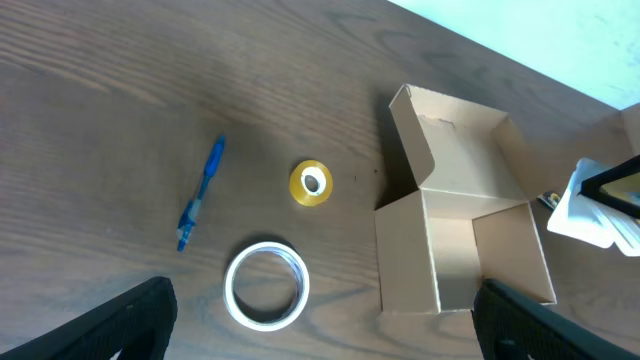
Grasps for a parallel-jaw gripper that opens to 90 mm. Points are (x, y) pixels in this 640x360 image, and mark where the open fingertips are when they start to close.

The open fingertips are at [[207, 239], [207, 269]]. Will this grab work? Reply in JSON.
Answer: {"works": false, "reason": "misses"}

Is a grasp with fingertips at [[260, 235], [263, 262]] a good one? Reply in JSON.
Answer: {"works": true}

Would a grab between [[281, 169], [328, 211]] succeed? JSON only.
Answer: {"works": true}

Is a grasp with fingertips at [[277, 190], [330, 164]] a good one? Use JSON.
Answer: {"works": true}

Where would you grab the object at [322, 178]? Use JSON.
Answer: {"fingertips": [[290, 161], [328, 207]]}

